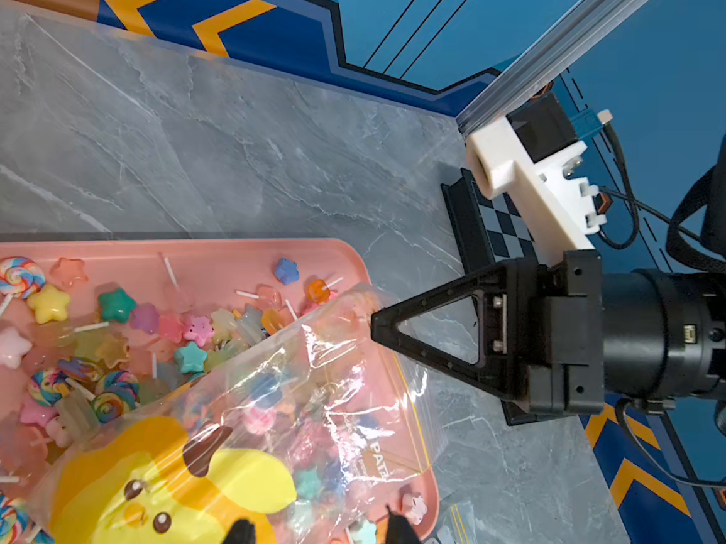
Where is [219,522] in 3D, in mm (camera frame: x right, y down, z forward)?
(-60, 98, 165)

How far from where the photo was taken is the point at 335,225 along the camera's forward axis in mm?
457

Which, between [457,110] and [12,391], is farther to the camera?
[457,110]

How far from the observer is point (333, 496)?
0.208 m

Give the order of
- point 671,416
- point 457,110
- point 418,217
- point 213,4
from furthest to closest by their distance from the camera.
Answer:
1. point 457,110
2. point 671,416
3. point 418,217
4. point 213,4

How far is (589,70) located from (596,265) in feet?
1.920

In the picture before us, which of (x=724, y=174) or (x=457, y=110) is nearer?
(x=724, y=174)

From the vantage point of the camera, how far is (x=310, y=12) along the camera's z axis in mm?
483

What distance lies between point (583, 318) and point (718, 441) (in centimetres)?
54.2

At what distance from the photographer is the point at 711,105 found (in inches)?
22.12

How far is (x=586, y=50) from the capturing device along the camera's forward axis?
2.161 ft

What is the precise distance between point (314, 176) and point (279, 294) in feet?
0.512

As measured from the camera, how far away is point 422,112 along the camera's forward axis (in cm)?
67.5

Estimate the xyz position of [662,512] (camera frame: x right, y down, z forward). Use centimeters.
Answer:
(40.6, 31.0, 60.1)

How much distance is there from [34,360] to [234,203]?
20.2 centimetres

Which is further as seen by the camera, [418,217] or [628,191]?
[628,191]

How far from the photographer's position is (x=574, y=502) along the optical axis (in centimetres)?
51.9

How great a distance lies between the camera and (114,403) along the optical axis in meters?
0.237

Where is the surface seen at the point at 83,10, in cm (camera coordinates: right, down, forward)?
(-26.1, -22.8, 38.5)

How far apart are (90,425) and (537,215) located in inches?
10.70

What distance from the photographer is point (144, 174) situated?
34.2cm

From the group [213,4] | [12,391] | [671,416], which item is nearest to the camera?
[12,391]

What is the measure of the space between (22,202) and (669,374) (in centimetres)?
39.1
